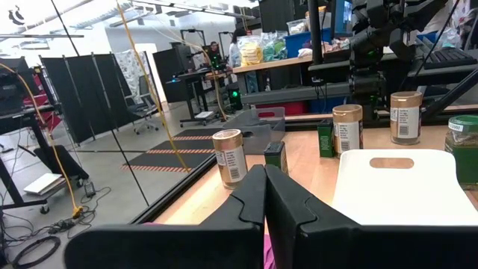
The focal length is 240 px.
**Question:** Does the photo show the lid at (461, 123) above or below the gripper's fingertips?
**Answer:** Above.

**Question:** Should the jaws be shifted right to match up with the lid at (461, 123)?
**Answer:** Yes.

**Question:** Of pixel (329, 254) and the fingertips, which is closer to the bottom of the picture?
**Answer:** Pixel (329, 254).

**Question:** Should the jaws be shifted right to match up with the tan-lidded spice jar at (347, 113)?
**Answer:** Yes.

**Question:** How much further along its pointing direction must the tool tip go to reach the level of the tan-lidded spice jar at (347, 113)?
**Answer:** Approximately 0.378 meters.

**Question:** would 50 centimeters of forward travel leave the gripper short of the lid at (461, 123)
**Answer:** No.

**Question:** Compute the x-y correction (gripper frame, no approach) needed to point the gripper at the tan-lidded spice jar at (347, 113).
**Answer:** 0.203 meters to the right / 0.065 meters down.

